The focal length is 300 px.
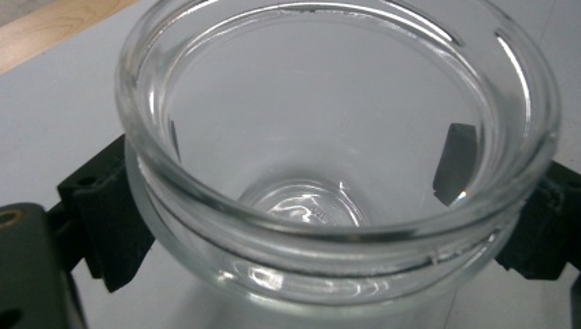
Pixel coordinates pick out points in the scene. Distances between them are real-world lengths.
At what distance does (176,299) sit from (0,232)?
8.1 cm

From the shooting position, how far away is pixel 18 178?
158 millimetres

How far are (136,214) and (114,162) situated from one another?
0.014 metres

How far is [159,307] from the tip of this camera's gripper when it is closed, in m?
0.091

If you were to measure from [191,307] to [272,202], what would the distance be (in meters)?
0.059

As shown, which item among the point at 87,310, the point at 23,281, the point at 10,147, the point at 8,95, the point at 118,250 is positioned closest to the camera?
the point at 23,281

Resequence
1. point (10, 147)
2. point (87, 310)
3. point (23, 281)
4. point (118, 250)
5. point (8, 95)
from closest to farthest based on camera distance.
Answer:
point (23, 281) → point (118, 250) → point (87, 310) → point (10, 147) → point (8, 95)

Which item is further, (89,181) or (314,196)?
(314,196)

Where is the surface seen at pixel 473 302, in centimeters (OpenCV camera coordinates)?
(8.0, 6.0, 12.9)

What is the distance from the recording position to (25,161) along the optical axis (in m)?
0.164

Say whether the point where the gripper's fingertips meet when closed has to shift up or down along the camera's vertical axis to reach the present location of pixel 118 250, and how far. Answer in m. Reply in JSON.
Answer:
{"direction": "down", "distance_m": 0.025}

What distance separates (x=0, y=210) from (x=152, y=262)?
0.256ft

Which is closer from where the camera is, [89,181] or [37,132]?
[89,181]

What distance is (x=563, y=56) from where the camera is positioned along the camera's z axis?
0.227m

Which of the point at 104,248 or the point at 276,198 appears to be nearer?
the point at 104,248

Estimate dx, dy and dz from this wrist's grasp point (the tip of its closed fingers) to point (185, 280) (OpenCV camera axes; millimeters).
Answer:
(-51, 56, 24)

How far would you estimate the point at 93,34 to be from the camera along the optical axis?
0.226m

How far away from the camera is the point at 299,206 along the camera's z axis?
14.9cm

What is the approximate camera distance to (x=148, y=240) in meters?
0.082

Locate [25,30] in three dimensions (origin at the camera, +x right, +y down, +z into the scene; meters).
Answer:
(-0.240, -0.121, 0.268)

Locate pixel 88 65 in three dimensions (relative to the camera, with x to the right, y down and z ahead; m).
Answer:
(-0.143, -0.070, 0.208)

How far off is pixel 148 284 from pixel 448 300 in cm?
13.2

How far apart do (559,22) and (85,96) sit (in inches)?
14.80

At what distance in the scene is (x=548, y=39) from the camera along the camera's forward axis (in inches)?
9.44

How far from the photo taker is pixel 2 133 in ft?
0.575

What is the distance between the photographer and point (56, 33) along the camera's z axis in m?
0.266

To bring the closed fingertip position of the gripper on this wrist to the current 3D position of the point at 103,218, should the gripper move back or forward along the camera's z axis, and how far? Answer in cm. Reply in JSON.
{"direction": "back", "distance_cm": 4.0}
